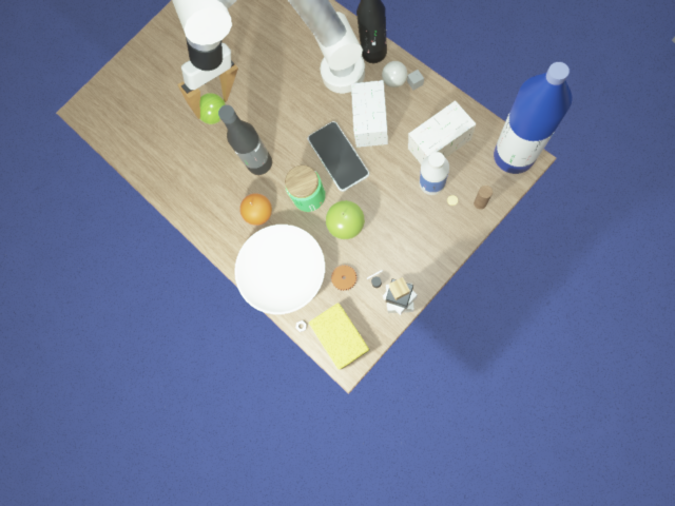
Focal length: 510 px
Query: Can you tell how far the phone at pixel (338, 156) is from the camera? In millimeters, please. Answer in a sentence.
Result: Its depth is about 1122 mm.
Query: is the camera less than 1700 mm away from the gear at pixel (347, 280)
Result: Yes
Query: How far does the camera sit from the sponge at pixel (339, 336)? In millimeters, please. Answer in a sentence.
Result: It's 998 mm away.
